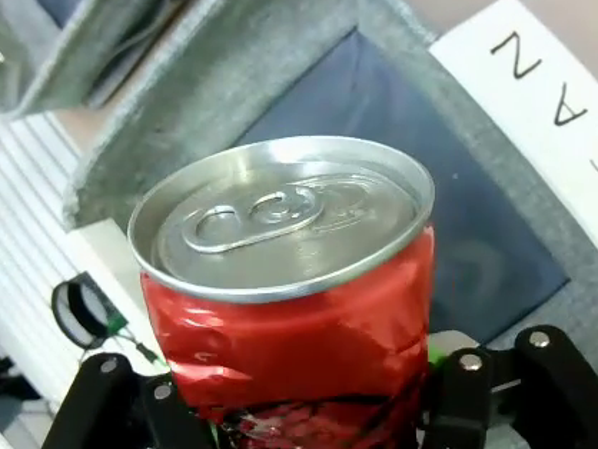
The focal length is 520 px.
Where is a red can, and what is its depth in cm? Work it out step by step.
Pixel: (283, 250)
Edge pixels: (149, 309), (428, 309)
Size in the image = 428 - 149 = 279 px
Real size ≈ 6.1 cm
Depth = focal length × real size / size in the image = 520 × 6.1 / 279 = 11.4 cm
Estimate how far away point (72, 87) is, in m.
0.309
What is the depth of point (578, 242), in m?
0.285
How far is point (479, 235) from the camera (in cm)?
31.4
